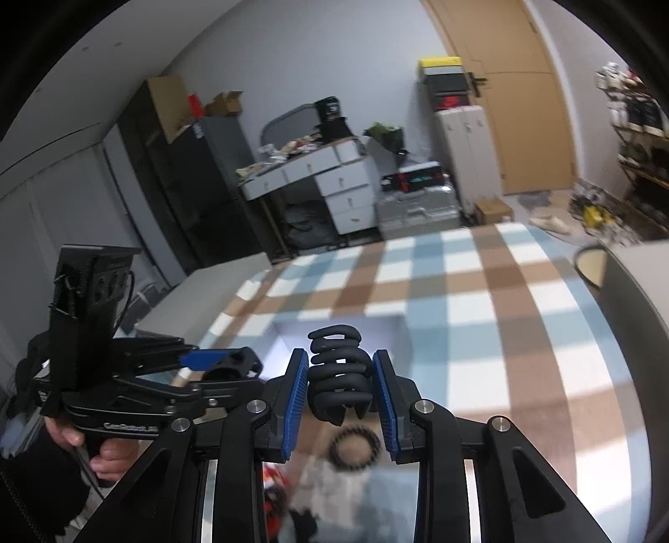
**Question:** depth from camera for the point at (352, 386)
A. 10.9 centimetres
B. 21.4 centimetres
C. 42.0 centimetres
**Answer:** A.

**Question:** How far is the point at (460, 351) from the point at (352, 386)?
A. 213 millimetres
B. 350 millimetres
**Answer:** A.

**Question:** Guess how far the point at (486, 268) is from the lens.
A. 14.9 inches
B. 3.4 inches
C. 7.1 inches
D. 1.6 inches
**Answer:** A.

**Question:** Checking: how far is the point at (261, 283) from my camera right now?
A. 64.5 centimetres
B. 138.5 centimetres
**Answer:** A.

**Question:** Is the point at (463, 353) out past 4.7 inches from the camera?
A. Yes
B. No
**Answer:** A.

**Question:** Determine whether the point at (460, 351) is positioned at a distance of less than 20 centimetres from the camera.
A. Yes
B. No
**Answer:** B.

